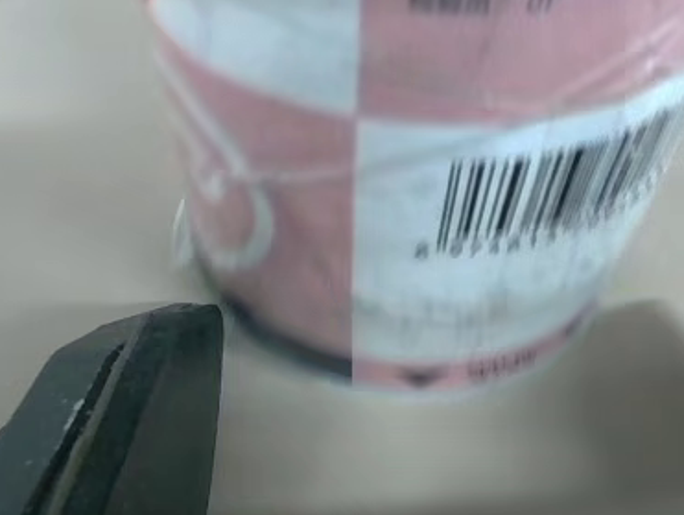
What's the range from the camera to the surface at (581, 102)?
=> Approx. 6.0 cm
Depth of the surface at (618, 438) minus depth of the surface at (378, 133)?
=> Approx. 3.0 cm
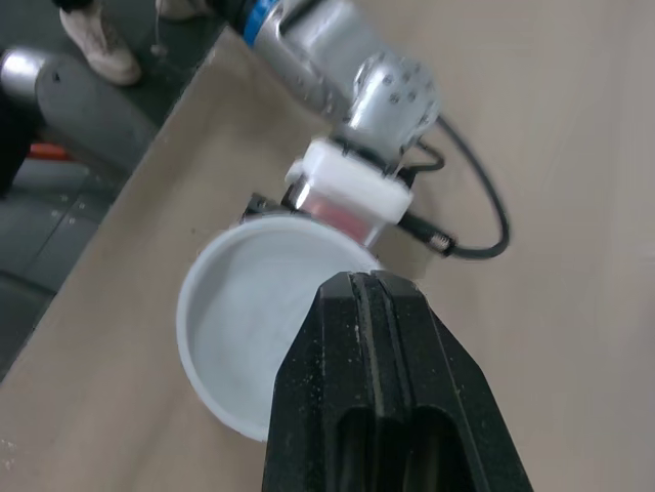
What's the range from the camera to the surface at (75, 401)?
=> Approx. 21.2 cm
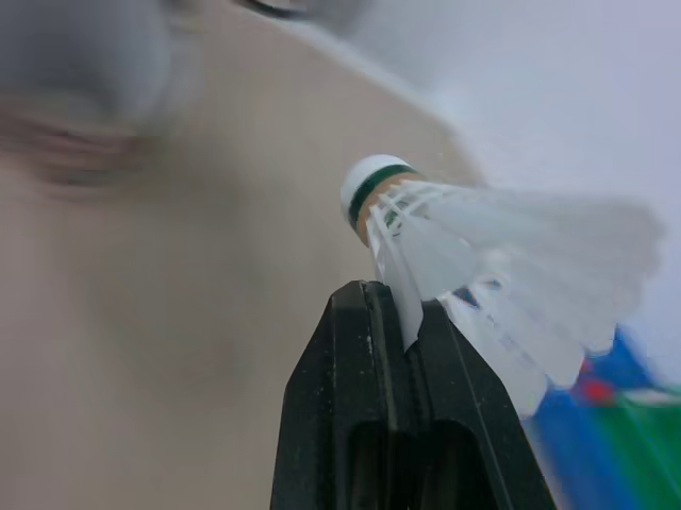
What's the range from the camera to the surface at (302, 371)?
=> Approx. 6.4 cm
